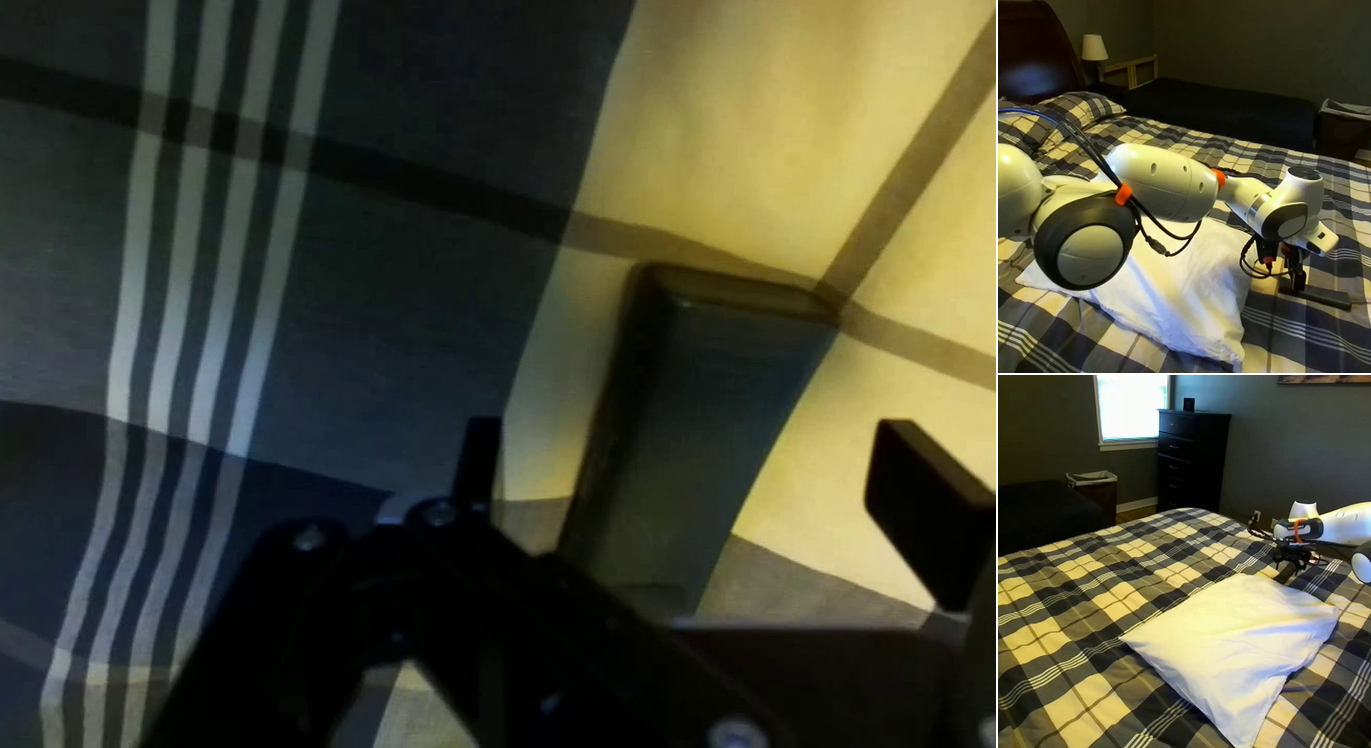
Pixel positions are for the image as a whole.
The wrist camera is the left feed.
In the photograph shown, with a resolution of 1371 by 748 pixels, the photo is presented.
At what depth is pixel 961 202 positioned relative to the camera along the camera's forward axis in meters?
0.178

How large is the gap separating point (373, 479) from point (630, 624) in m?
0.131

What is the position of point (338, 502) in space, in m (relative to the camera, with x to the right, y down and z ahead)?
(-0.043, 0.035, 0.210)

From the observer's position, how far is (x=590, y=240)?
18.1cm

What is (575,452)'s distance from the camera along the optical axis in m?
0.207

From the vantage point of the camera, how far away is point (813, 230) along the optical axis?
18.2cm

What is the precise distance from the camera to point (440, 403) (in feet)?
0.653

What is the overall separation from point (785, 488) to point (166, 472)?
0.172 m

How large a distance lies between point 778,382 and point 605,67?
0.283 ft

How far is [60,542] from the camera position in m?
0.218

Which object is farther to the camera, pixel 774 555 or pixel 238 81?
pixel 774 555

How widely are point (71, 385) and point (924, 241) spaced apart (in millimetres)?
216

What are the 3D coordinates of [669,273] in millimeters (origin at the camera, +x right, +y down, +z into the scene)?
(42, -24, 182)

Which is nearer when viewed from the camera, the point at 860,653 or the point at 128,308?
the point at 860,653

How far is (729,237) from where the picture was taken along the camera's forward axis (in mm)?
183

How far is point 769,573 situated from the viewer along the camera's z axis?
23.2 centimetres

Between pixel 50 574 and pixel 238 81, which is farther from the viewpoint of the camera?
pixel 50 574

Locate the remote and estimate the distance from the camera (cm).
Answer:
(685, 442), 19.6 cm
